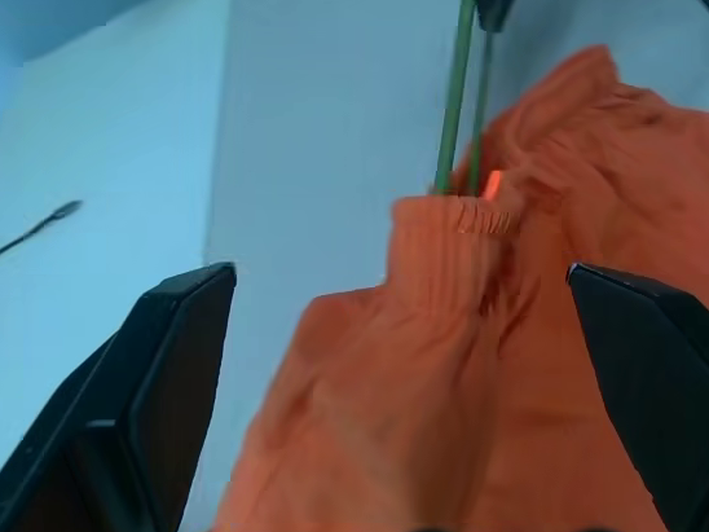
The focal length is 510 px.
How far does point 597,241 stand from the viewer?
0.265 m

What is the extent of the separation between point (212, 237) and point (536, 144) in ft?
0.853

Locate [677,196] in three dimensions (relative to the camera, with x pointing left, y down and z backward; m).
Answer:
(-0.166, -0.036, -0.259)

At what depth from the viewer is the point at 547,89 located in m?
0.304

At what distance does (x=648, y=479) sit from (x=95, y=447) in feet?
0.261

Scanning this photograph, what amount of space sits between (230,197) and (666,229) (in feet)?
1.054

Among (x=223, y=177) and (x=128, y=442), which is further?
(x=223, y=177)

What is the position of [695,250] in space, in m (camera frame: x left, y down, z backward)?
(-0.165, -0.007, -0.244)

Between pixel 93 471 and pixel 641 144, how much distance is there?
0.302m

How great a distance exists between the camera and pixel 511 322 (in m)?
0.260

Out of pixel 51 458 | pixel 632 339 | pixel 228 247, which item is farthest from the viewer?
pixel 228 247

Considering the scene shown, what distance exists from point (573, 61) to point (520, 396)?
0.666 ft

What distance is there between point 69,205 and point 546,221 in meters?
0.489

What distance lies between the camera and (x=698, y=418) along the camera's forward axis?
0.221 feet

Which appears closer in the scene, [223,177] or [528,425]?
[528,425]

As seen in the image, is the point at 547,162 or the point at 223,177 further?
the point at 223,177

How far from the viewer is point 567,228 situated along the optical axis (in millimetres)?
276

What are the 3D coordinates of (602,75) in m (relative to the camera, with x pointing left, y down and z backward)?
(-0.149, -0.114, -0.301)

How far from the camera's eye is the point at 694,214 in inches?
9.91

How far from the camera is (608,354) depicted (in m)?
0.091

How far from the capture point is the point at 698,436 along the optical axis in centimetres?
6.7

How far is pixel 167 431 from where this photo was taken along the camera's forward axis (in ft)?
0.228

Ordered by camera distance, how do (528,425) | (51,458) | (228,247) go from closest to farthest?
(51,458), (528,425), (228,247)
